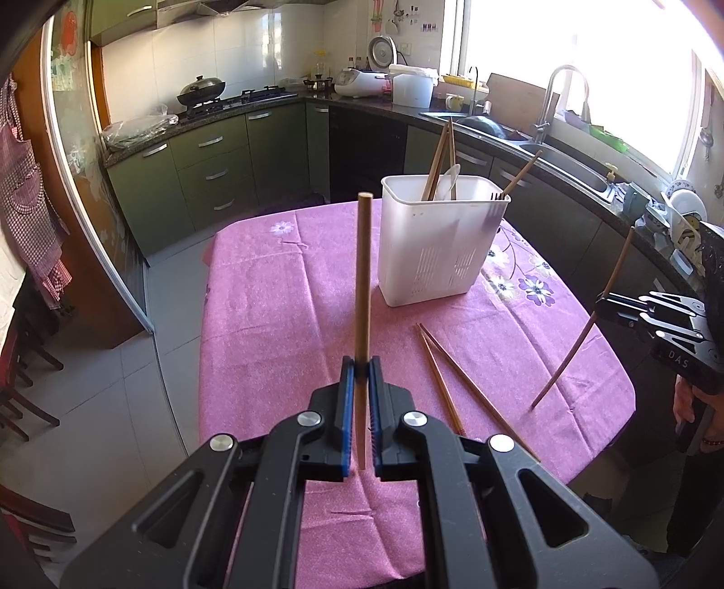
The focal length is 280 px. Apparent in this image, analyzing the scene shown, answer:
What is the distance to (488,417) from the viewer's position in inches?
10.40

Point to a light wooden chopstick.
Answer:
(363, 272)

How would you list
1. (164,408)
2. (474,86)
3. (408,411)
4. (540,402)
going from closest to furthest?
(408,411), (540,402), (164,408), (474,86)

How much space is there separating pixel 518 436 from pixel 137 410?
53.30 inches

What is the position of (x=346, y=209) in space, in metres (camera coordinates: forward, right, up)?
(0.533, -0.025, 0.174)

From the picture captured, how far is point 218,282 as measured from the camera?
0.390 meters

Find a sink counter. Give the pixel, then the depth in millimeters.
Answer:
(566,163), 819 millimeters

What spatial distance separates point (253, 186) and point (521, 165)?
156.3 centimetres

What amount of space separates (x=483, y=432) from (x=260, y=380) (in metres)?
0.252

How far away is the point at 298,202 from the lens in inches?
74.02

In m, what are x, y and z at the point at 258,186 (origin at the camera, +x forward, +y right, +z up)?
(1.665, -0.671, 0.731)

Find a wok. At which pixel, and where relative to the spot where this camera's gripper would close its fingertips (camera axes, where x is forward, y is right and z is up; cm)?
[202,89], offset (95.8, -92.1, 125.0)

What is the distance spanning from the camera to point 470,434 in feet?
0.827

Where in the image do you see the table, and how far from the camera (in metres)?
[272,317], 0.350 metres

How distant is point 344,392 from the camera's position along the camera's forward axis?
0.313 feet

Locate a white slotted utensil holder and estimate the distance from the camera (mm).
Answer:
[441, 240], 291 mm

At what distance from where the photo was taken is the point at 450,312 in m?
0.363

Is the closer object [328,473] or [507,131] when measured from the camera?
[328,473]

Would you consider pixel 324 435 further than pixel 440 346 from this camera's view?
No

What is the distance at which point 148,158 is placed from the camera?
1053mm

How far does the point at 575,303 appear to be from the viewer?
0.380 meters

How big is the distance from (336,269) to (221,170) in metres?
1.479
